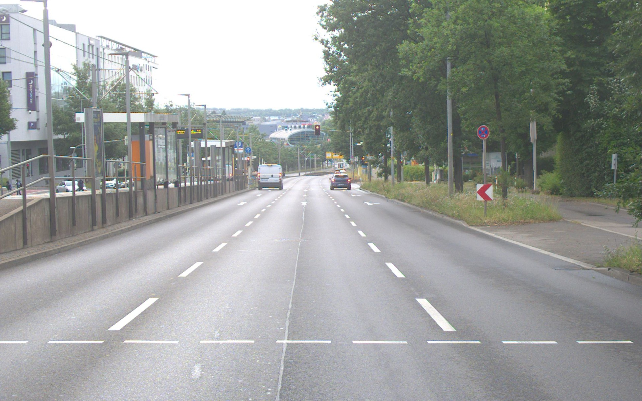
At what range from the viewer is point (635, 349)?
10.4m

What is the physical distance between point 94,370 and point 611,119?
41.3 meters

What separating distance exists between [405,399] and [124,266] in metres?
11.9

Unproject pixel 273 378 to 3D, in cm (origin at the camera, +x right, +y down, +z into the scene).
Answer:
(-35, 137, 871)

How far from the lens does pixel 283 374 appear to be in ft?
29.7

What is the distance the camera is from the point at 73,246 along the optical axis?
75.6 ft

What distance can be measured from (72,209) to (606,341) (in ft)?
56.3

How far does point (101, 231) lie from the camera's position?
93.9 feet

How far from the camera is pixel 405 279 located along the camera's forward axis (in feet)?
56.1

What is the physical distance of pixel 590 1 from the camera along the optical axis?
157ft

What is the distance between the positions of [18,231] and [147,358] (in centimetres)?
1211

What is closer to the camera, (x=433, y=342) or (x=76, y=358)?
(x=76, y=358)

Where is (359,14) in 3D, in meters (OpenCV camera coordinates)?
(1.54, -6.85, 43.52)

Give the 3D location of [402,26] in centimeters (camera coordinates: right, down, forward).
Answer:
(321, -653, 4420)

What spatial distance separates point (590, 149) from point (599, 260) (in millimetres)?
30906

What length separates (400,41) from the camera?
43.9 m

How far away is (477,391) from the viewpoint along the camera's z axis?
8.40m

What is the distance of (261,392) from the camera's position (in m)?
8.15

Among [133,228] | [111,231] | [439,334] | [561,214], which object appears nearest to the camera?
[439,334]

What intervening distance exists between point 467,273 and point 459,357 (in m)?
8.60

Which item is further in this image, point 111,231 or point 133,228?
point 133,228

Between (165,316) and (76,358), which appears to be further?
(165,316)

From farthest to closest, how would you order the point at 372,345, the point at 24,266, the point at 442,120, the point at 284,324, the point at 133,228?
the point at 442,120 > the point at 133,228 > the point at 24,266 > the point at 284,324 > the point at 372,345
